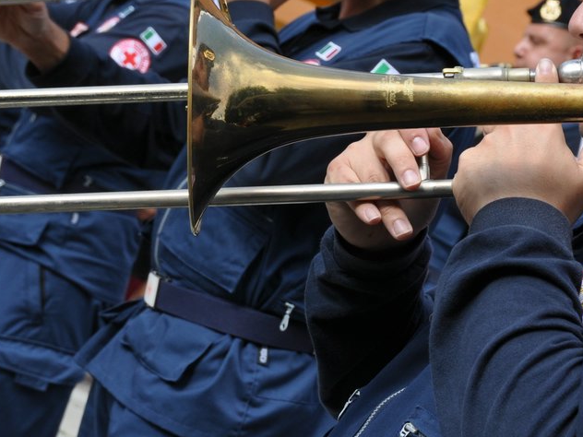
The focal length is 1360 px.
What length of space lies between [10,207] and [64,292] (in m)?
1.90

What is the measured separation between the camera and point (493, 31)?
8.29m

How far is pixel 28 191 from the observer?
12.9ft

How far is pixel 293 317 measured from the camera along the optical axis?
2840mm

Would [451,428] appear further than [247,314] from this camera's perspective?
No

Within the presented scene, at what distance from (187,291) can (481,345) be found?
4.85ft

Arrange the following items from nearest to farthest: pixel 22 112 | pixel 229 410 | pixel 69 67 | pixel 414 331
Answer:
1. pixel 414 331
2. pixel 229 410
3. pixel 69 67
4. pixel 22 112

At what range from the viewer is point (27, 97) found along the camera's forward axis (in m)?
2.32

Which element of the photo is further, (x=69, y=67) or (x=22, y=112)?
(x=22, y=112)

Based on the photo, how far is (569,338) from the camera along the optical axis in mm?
1484

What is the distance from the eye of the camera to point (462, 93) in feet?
5.12

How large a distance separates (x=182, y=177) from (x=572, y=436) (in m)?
1.80

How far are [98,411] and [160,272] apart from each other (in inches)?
13.7

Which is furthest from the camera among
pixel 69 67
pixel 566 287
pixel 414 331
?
pixel 69 67

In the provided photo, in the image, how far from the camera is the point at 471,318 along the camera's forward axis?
1.53m

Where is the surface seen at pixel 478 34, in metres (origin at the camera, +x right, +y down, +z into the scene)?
(1.05, -1.03, 7.61)

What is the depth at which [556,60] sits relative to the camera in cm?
496

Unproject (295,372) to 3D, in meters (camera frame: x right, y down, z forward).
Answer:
(0.01, 0.32, 2.85)

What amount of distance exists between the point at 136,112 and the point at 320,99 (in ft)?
6.18

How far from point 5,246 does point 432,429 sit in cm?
242

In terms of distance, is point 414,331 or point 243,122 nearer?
point 243,122

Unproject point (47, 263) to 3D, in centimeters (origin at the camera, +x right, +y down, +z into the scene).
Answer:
(-69, 13, 389)

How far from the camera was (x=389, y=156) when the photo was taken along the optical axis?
1.81 m
